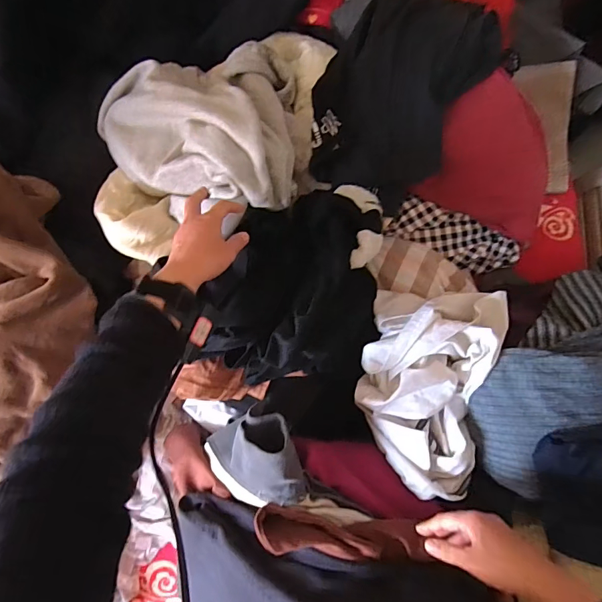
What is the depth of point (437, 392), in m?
0.584
